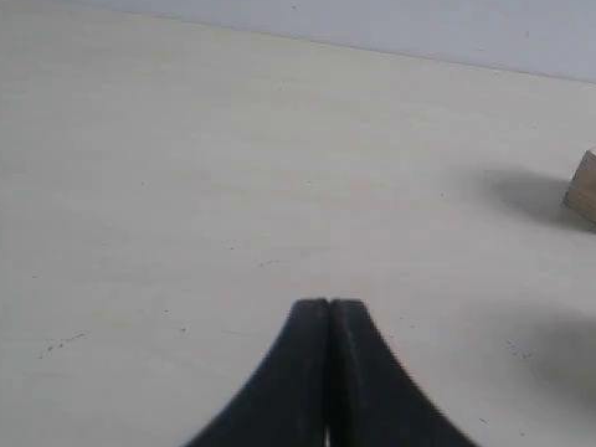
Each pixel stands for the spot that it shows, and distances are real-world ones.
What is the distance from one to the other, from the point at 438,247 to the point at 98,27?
1.352 feet

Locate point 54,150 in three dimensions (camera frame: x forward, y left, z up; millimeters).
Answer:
(448, 174, 53)

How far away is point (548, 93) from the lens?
0.628 meters

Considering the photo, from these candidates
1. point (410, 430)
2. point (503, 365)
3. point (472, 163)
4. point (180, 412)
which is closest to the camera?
point (410, 430)

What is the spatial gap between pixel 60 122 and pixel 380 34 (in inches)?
13.52

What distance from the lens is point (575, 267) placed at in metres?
0.416

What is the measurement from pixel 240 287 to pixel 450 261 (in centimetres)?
14.1

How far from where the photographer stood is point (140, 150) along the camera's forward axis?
460mm

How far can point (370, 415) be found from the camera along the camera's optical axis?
0.078m

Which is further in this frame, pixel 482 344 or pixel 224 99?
pixel 224 99

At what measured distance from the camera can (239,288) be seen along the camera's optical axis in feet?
1.198

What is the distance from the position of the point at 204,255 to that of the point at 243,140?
13.6 centimetres

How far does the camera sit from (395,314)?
36.4cm

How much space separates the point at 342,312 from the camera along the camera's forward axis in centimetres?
11.0

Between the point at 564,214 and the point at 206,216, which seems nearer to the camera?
the point at 206,216

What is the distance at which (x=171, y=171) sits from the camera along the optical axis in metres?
0.445

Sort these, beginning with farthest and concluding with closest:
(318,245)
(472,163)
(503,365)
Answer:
1. (472,163)
2. (318,245)
3. (503,365)

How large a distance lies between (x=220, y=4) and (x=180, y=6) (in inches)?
1.68

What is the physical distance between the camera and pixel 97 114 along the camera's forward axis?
0.490 m

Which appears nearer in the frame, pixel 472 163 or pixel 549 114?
pixel 472 163

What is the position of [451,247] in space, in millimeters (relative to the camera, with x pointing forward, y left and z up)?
(416, -105, -17)

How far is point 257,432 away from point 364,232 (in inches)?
13.69

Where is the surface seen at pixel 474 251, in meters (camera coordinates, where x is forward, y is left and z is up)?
(0.417, -0.122, -0.019)
